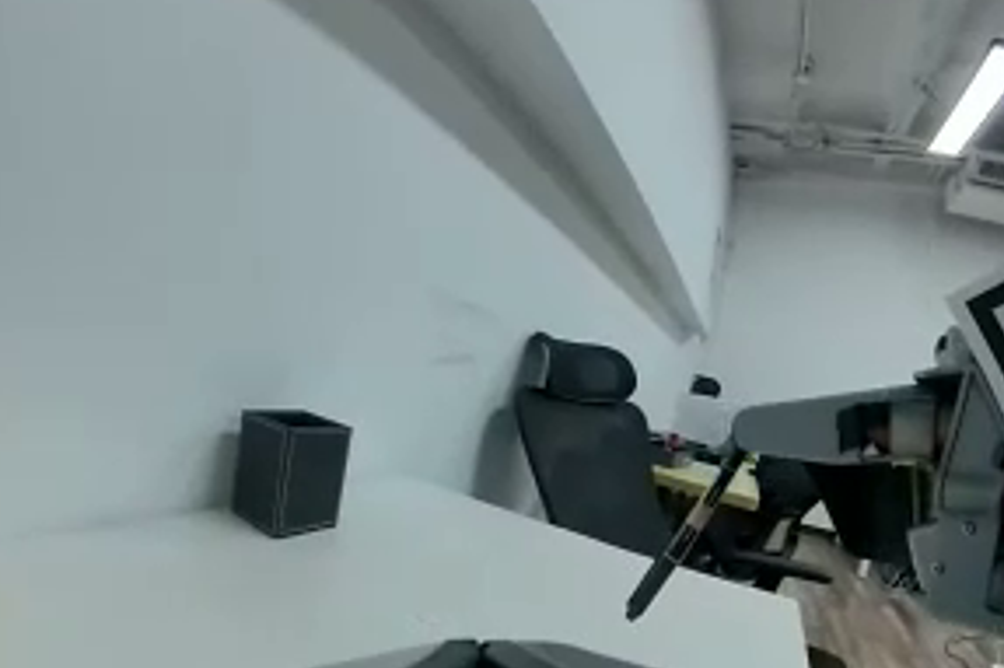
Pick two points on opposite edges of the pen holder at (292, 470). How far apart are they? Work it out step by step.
Physical size ≈ 12.4 cm
Edges: (232, 465), (343, 481)
Size in the image = √((343 - 232)² + (481 - 465)²) = 112 px
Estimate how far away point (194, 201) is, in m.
0.457
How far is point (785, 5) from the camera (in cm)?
251.5
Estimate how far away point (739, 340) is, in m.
4.825
